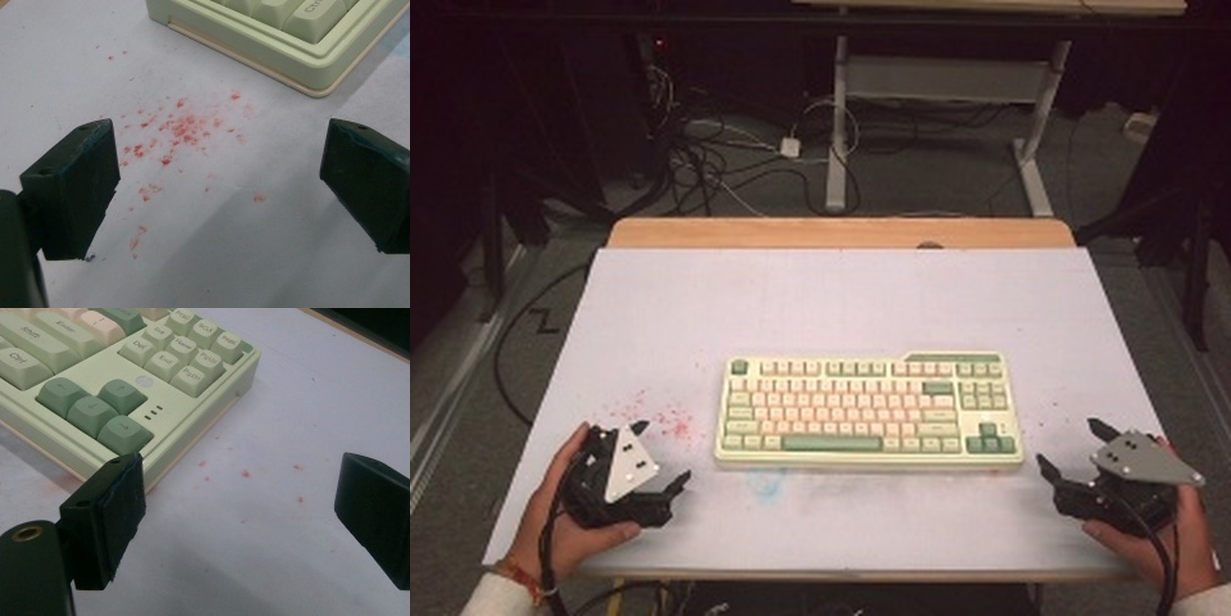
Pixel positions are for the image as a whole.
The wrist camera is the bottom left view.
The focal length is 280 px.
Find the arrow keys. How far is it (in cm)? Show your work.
Position in the image: (96, 407)
Edges: (76, 403), (104, 424)
Size in the image = √((104 - 76)² + (424 - 403)²) = 35 px
Physical size ≈ 1.7 cm
Depth = focal length · physical size / size in the image = 280 · 1.7 / 35 = 13.6 cm
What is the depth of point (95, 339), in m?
0.164
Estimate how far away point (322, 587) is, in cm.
13.9
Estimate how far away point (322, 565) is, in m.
0.147
